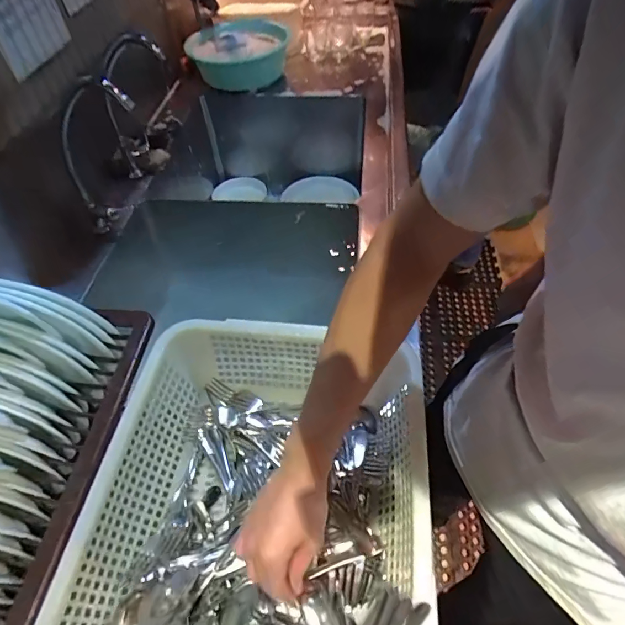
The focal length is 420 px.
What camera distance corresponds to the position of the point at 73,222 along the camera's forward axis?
33.29 inches

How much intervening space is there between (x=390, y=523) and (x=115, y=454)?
323 millimetres

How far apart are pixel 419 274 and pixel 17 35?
84.4 cm

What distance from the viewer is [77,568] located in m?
0.409

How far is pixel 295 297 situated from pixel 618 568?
778 millimetres

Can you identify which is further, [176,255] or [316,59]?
[316,59]

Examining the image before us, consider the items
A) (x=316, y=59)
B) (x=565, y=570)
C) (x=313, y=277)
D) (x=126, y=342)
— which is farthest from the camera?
(x=316, y=59)

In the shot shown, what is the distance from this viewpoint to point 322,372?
1.344 ft

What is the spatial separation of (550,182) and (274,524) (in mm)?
359

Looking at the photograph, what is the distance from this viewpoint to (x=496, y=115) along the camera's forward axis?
264 mm

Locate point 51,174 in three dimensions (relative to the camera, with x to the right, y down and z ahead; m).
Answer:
(-0.518, -0.275, 0.828)

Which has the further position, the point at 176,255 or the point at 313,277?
the point at 313,277

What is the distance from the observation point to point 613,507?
0.285 meters

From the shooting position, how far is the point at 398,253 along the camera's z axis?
35.3cm

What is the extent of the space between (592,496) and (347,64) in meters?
1.454

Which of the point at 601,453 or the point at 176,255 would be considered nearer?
the point at 601,453

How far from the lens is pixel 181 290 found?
3.082 feet

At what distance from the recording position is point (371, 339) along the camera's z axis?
1.266 ft

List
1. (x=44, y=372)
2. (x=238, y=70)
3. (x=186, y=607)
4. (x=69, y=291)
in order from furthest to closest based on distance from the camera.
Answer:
(x=238, y=70) > (x=69, y=291) > (x=44, y=372) > (x=186, y=607)

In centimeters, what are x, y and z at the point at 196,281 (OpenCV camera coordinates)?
(-26.4, -7.0, 95.1)

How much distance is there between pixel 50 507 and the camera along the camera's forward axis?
0.446 m

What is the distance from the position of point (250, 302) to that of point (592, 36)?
854mm

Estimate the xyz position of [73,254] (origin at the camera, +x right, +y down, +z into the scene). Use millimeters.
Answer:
(-485, -118, 846)
